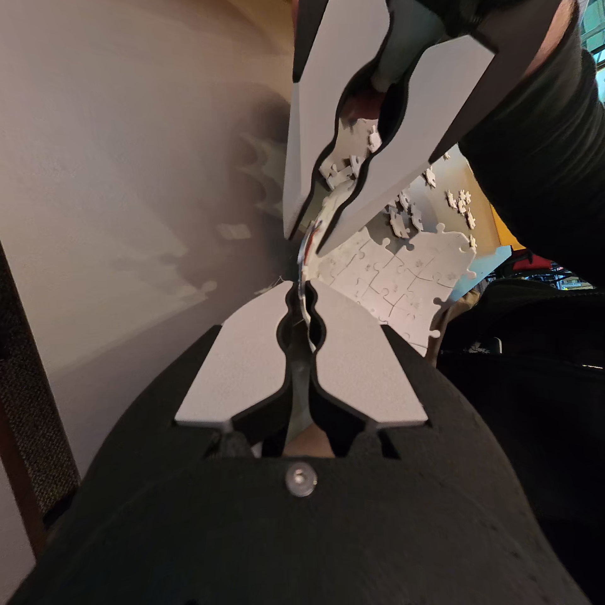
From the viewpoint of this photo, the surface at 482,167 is 251 mm away.
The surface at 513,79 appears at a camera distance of 100 mm.
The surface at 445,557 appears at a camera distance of 40 mm.
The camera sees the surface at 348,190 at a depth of 134 mm.
